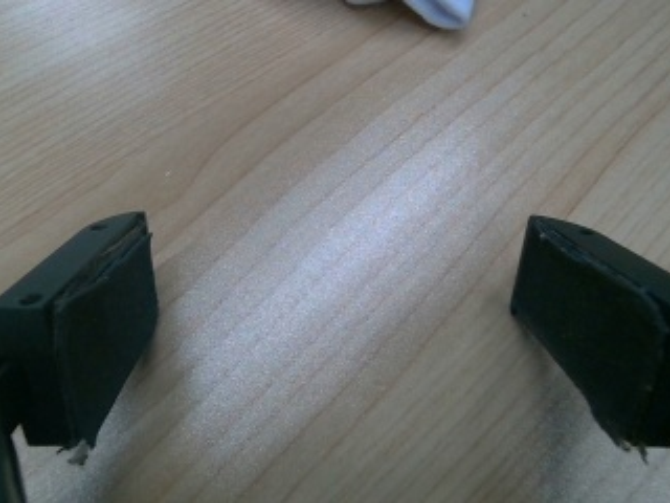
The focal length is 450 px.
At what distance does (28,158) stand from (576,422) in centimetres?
14.3

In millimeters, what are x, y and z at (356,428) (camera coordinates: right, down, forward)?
(4, 36, 92)

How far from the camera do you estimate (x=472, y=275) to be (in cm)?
10.8

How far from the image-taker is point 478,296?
4.17 inches

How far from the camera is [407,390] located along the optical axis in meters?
0.096

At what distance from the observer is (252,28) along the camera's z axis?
137 millimetres

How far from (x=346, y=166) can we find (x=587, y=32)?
0.092 meters

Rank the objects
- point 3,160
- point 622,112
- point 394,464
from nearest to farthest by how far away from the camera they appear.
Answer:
point 394,464 → point 3,160 → point 622,112

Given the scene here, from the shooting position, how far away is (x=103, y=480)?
83 mm

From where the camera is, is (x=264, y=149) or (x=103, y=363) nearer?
(x=103, y=363)

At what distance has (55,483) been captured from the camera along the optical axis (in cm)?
8.2

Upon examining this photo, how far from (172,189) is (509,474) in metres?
0.098

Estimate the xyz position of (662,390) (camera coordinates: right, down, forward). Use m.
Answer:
(0.047, 0.020, 0.068)

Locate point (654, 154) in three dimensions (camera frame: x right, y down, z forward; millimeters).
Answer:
(86, -26, 128)

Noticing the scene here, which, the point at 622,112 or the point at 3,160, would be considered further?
the point at 622,112

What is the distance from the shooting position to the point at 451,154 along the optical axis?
0.123 metres

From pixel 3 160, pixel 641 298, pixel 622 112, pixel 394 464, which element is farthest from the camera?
pixel 622 112

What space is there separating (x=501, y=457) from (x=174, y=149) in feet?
0.341

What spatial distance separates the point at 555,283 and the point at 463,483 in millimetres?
42

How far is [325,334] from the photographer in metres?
0.099

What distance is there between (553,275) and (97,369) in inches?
3.19

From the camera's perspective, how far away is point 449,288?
0.349ft

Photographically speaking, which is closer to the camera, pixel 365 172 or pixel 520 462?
pixel 520 462
